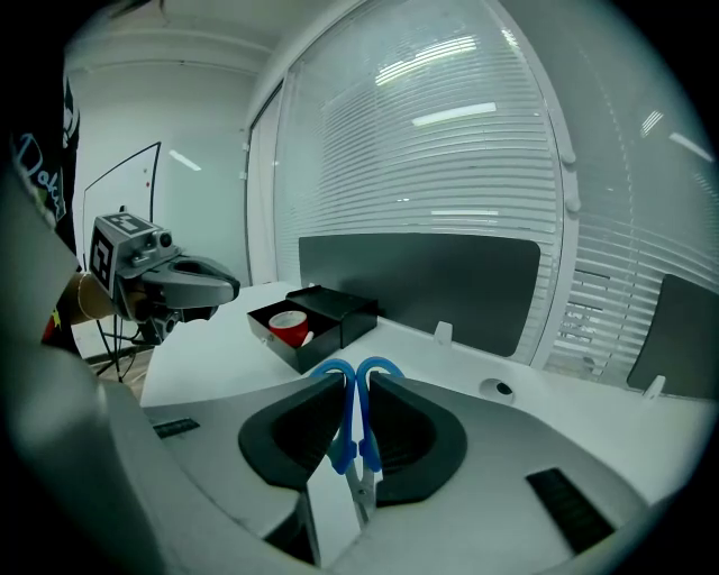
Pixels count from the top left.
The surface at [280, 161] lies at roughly 0.840 metres from the camera.
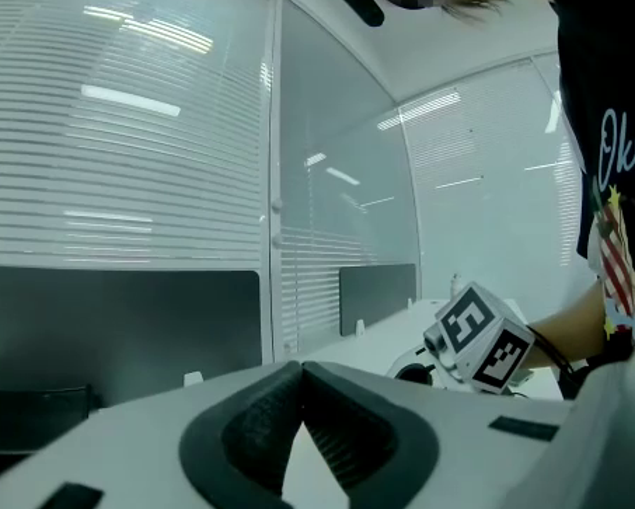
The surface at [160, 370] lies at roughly 0.288 metres from the camera.
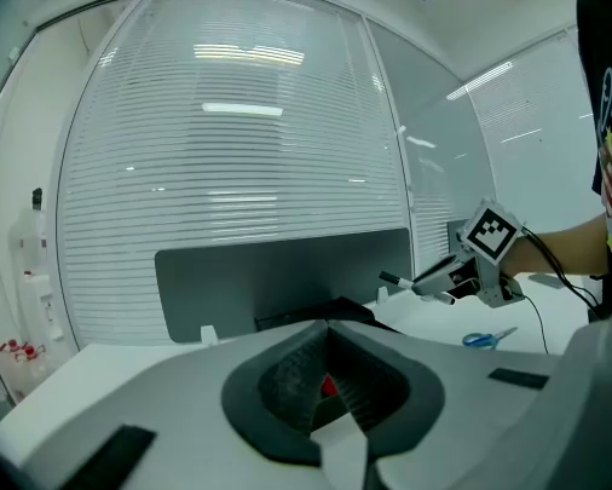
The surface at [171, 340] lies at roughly 0.397 metres from the camera.
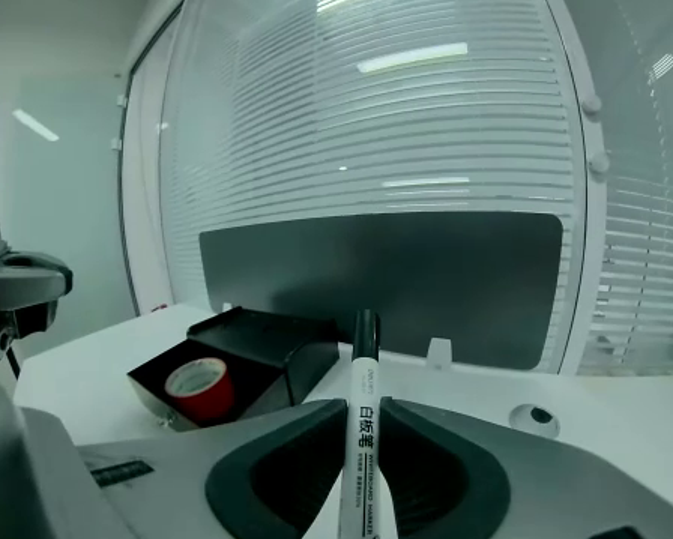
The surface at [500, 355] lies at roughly 0.278 metres from the camera.
